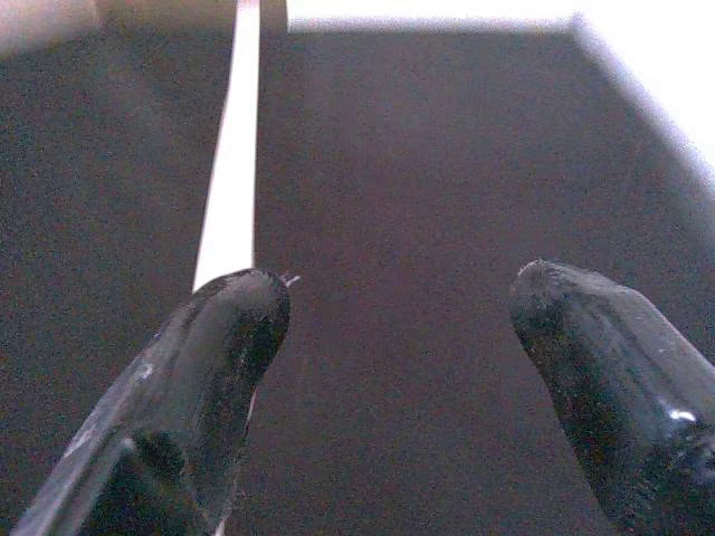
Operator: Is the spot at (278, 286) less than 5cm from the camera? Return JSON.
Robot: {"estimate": false}
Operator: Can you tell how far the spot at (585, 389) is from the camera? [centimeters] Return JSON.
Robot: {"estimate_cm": 7.1}
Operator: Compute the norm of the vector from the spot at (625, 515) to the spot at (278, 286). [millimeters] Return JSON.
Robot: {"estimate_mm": 70}
